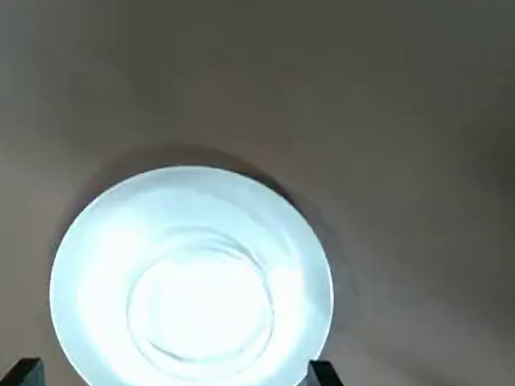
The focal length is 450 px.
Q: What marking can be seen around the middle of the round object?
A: A thin ring-shaped line circles its middle.
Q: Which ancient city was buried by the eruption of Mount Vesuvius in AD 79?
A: Pompeii was buried by the eruption of Mount Vesuvius in AD 79.
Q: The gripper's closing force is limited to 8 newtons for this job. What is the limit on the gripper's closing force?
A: 8 newtons
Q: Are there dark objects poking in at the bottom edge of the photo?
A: Yes, there are.
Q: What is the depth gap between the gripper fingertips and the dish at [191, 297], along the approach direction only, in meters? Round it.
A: 0.14 metres
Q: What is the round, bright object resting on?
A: It is resting on a plain grey-brown surface.
